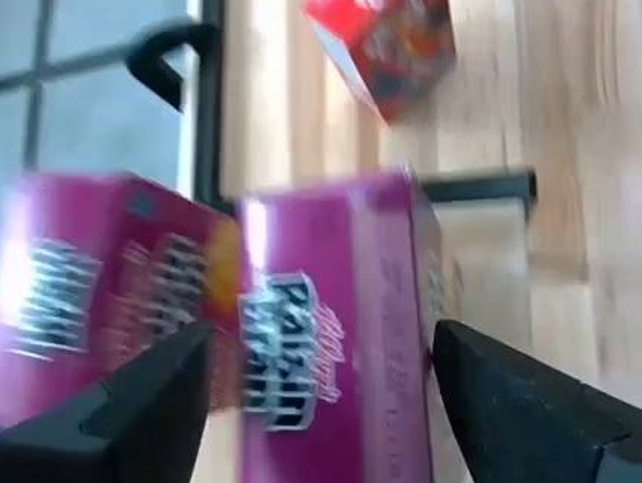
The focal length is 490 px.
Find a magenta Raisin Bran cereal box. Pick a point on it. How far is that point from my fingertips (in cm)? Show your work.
Where the fingertips would meet: at (331, 345), depth ≈ 11.0 cm
Magenta Raisin Bran cereal box: at (341, 240), depth ≈ 9.1 cm
Ahead = object depth - fingertip depth = 9.1 - 11.0 = -1.9 cm
Right of the fingertips ≈ 0.0 cm
Down from the fingertips ≈ -2.3 cm
Distance = √(ahead² + right² + down²) = √((-1.9)² + 0.0² + (-2.3)²) = 3.0 cm
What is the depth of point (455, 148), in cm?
35.7
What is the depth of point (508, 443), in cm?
7.8
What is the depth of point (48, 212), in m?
0.123
